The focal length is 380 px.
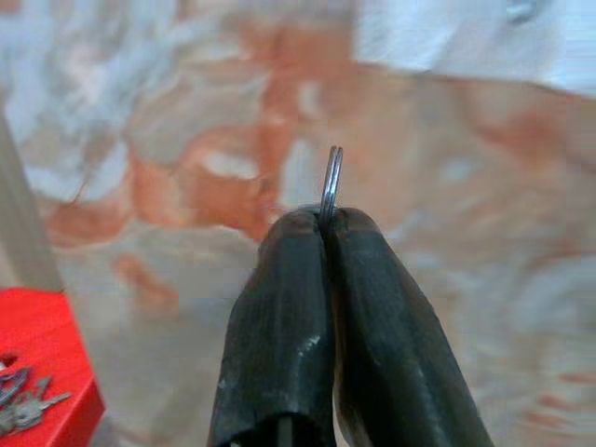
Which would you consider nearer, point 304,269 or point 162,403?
point 304,269

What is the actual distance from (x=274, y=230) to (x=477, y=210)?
9.8 centimetres

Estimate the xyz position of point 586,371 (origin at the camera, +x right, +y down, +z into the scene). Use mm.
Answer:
(143, 74, 185)

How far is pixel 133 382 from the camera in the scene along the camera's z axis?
0.707 ft

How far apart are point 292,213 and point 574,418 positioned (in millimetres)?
214

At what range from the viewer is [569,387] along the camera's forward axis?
0.629 feet

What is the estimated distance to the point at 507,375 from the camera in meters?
0.190

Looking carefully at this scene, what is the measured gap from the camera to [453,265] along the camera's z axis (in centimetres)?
16.0

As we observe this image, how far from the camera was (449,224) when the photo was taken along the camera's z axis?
0.151 metres

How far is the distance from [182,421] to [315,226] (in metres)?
0.204

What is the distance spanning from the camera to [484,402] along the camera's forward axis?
201 mm

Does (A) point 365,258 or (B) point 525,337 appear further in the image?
(B) point 525,337

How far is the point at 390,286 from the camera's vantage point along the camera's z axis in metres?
0.062

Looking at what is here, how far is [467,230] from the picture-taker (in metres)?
0.152

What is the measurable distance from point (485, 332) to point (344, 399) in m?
0.142

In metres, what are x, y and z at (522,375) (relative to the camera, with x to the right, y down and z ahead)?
(0.114, 0.078, 0.189)

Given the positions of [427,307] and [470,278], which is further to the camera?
[470,278]
